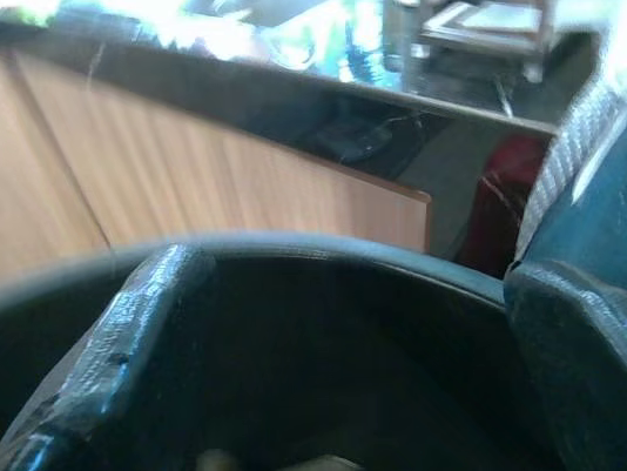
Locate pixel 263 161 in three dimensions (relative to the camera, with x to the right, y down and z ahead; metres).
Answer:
(-0.061, -0.091, 0.585)

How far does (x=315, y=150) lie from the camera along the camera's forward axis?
50.6 cm

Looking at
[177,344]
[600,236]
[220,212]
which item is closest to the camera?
[177,344]

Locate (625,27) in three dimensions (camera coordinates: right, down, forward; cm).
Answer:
(13.9, -9.3, 20.7)

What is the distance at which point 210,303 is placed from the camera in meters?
0.092

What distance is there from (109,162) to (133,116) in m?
0.187

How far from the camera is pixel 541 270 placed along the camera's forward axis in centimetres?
8.7

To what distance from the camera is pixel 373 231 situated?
52.5 cm

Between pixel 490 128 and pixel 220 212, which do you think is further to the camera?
pixel 220 212

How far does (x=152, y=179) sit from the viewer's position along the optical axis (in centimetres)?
83.7

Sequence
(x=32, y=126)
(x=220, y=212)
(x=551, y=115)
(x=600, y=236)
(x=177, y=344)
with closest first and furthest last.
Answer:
1. (x=177, y=344)
2. (x=600, y=236)
3. (x=551, y=115)
4. (x=220, y=212)
5. (x=32, y=126)

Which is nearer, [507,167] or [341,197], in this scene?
[507,167]

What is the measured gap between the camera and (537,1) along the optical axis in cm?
34.8

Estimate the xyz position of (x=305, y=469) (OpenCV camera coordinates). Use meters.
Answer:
(-0.004, 0.111, 0.229)

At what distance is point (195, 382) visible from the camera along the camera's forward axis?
8.3cm

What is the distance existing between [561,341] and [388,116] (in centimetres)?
35.3

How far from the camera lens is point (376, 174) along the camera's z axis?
1.527ft

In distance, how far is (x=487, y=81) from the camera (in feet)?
1.268

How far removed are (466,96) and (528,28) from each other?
2.87 inches

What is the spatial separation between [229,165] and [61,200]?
1.840 ft

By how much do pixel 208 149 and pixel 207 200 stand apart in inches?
4.69

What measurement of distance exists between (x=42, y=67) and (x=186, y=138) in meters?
0.374

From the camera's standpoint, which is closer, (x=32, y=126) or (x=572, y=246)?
(x=572, y=246)
